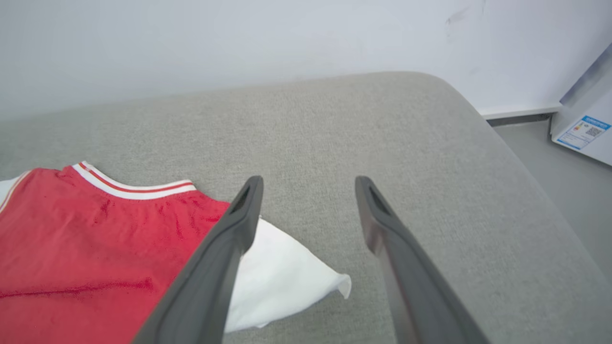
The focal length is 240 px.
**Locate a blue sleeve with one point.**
Can't see any blue sleeve.

